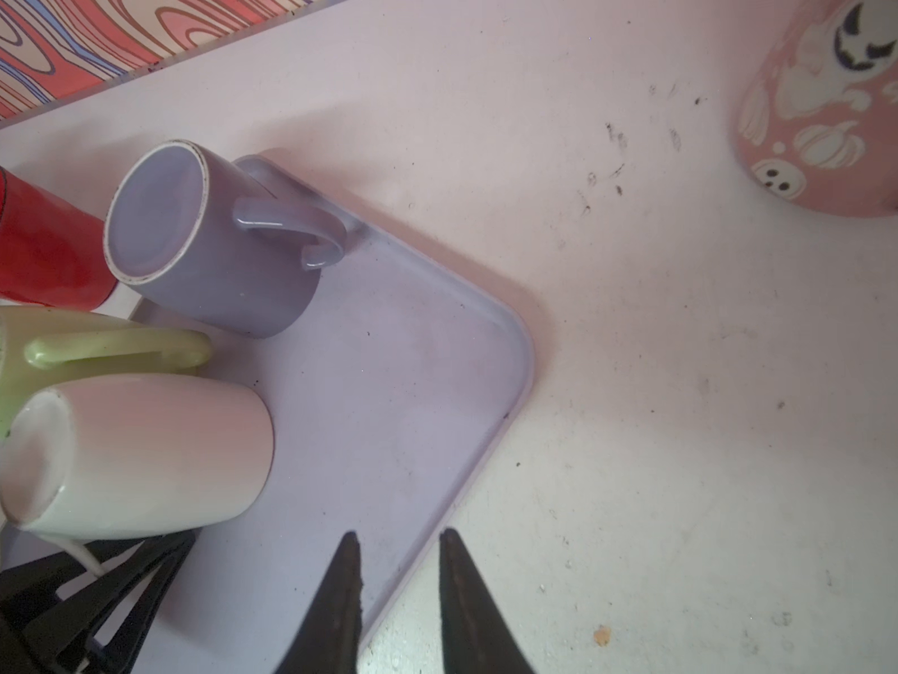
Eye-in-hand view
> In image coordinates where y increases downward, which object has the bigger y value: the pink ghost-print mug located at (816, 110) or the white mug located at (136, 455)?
the white mug
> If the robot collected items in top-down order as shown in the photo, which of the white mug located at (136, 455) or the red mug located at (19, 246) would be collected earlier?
the red mug
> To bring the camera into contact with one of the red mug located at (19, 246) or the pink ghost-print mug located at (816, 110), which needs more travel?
the red mug
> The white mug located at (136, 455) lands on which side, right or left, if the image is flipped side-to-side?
right
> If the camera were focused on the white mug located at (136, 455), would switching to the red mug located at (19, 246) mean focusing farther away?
yes
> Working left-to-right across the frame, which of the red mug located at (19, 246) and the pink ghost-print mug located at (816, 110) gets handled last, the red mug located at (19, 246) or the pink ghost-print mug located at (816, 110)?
the pink ghost-print mug
